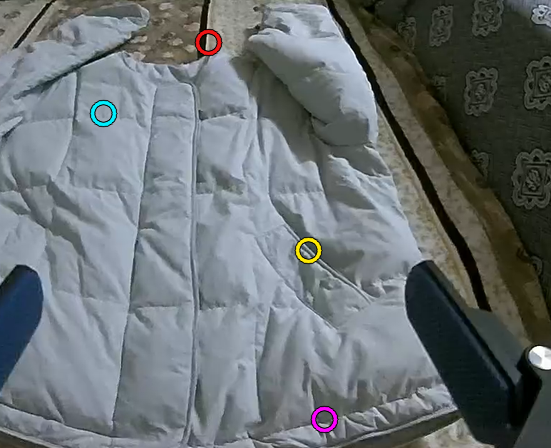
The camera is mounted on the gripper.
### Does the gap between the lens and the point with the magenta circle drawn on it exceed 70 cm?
No.

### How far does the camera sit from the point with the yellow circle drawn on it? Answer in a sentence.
The distance from the camera to the point with the yellow circle drawn on it is 45.6 cm.

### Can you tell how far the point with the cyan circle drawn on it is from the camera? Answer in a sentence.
The distance from the camera to the point with the cyan circle drawn on it is 56.8 cm.

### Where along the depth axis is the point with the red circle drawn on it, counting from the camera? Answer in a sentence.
In this image, the depth of the point with the red circle drawn on it is roughly 80.8 cm.

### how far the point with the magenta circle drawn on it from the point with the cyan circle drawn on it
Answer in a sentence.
The 3D distance between the point with the magenta circle drawn on it and the point with the cyan circle drawn on it comes to 48.3 cm.

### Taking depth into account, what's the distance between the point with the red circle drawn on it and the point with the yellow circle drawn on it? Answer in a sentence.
The point with the red circle drawn on it and the point with the yellow circle drawn on it are 54.7 cm apart.

